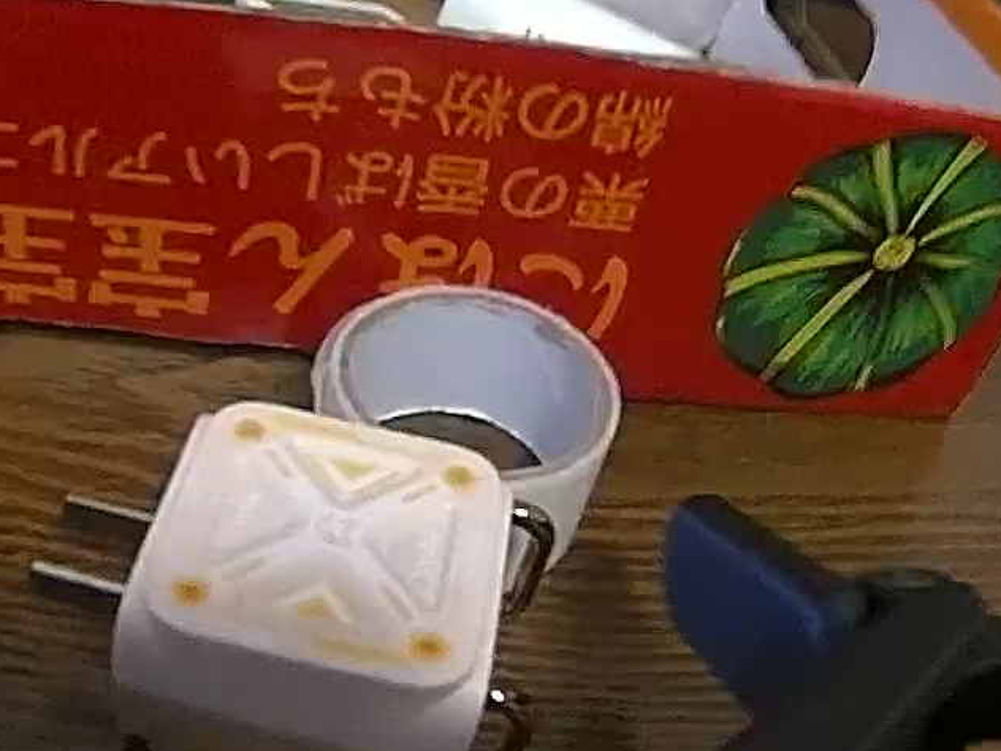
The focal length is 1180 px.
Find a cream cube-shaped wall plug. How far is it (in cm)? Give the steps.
Pixel: (317, 632)
Endpoints: (134, 561), (496, 654)
Apparent span = √((496 − 134)² + (654 − 561)²) = 374 px
Real span ≈ 4.3 cm
Distance from the camera = focal length × real span / apparent span = 1180 × 4.3 / 374 = 13.6 cm
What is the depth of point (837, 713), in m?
0.070
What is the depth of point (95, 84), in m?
0.168
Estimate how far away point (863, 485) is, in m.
0.198
